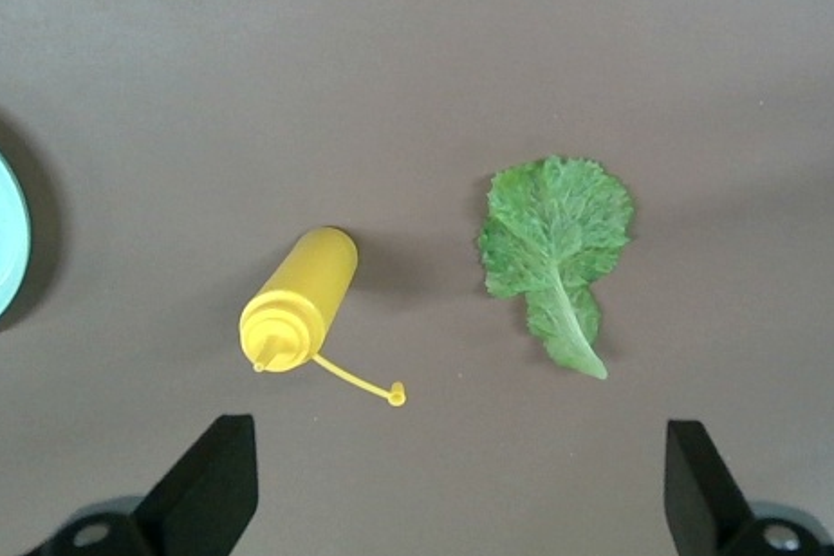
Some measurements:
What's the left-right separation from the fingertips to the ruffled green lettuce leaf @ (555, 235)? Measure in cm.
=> right: 4.5
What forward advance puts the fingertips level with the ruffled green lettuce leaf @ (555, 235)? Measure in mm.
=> 353
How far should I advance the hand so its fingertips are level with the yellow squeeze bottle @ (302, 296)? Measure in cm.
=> 23.0
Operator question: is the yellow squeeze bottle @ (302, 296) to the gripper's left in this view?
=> yep
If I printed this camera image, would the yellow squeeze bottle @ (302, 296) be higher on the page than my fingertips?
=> yep
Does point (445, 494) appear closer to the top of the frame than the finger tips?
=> nope
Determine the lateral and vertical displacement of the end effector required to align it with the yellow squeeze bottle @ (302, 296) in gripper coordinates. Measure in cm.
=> left: 10.6, down: 3.2
